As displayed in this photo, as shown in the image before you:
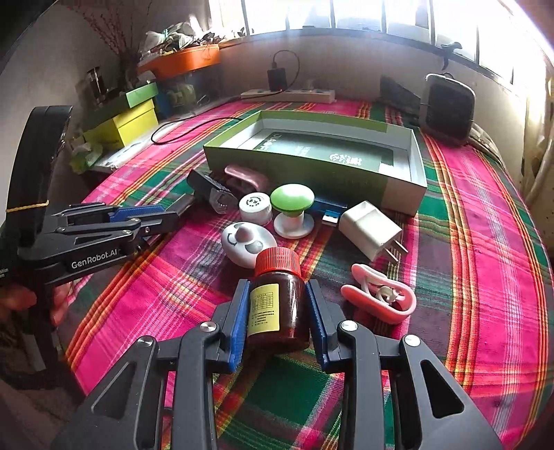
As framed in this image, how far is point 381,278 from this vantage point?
4.71 inches

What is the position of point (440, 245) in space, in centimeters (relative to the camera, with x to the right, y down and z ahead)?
(14.5, 1.1, 14.6)

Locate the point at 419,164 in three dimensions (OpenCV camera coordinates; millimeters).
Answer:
(151, -72, 178)

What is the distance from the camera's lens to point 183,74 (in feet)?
1.533

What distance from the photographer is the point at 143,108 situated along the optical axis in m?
0.438

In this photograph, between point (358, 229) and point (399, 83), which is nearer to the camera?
point (358, 229)

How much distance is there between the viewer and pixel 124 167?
0.333 metres

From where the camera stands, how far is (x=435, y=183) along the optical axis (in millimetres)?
204

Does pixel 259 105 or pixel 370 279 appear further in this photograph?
pixel 259 105

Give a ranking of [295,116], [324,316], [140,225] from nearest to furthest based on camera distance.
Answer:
1. [324,316]
2. [140,225]
3. [295,116]

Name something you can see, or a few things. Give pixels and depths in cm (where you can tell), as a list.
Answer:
- open green box [311, 162]: 18.4 cm
- brown glass bottle [278, 311]

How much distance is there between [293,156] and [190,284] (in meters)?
0.141

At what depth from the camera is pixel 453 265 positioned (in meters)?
0.130

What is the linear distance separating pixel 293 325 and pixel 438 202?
0.675ft

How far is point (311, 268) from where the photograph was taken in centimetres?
15.0

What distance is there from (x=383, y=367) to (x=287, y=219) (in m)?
0.127

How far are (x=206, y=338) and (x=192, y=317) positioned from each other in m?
0.072

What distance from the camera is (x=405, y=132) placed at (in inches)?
9.15
